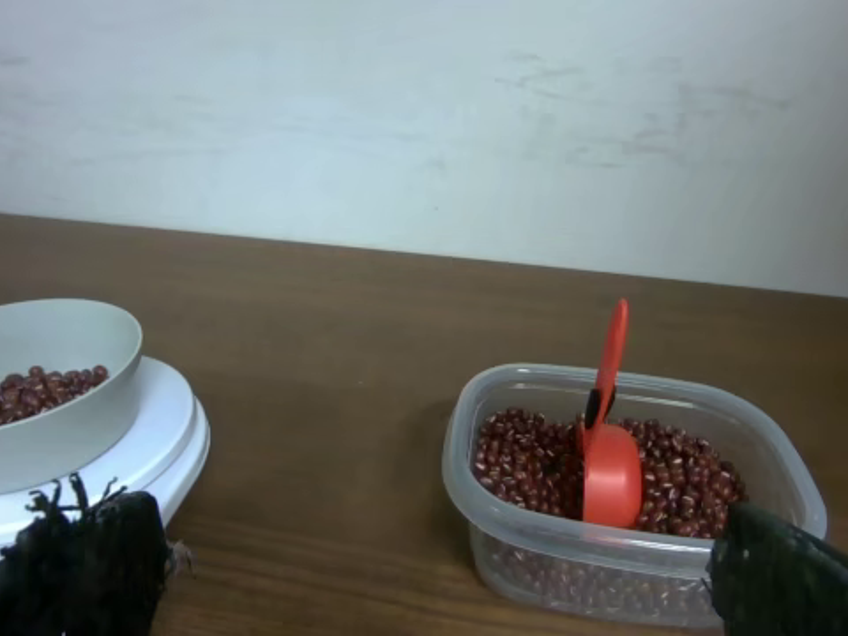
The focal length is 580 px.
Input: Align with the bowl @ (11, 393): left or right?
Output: left
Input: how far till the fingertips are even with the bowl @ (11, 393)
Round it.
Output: about 0.18m
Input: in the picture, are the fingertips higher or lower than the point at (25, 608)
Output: higher
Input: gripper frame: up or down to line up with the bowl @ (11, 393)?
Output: down
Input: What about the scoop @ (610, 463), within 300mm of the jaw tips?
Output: yep
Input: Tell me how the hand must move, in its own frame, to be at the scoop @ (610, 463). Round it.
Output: 0.07m right, 0.10m down, 0.14m forward
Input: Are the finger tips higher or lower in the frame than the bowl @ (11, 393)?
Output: lower
